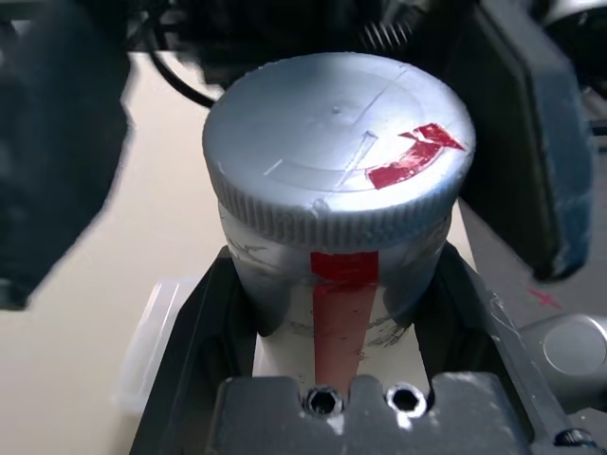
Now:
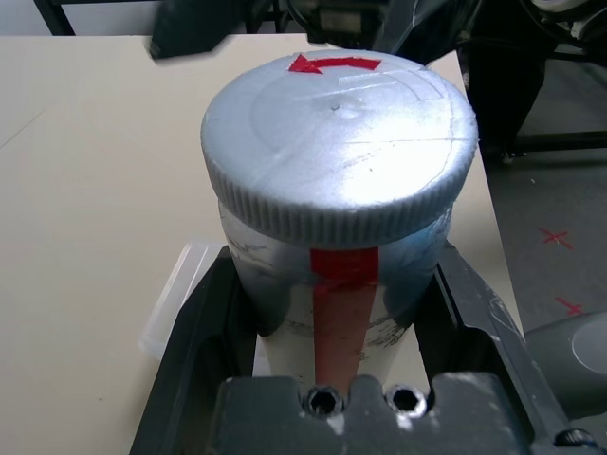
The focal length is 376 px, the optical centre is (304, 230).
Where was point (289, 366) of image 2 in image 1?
on the gripper
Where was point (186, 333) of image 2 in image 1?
on the gripper
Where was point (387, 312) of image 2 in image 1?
on the gripper
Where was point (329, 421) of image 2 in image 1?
on the gripper
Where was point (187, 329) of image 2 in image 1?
on the gripper
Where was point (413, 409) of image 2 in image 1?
on the gripper
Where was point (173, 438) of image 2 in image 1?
on the gripper
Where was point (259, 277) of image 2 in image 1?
on the gripper
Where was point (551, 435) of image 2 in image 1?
on the gripper
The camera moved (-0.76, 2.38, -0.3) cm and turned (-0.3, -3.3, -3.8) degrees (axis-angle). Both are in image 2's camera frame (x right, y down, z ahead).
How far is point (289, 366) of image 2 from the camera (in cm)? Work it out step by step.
In image 1: it moves with the camera, so can't triangulate
Depth ≈ 10.9 cm
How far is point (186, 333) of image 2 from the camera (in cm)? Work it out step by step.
In image 1: it moves with the camera, so can't triangulate
Depth ≈ 8.1 cm
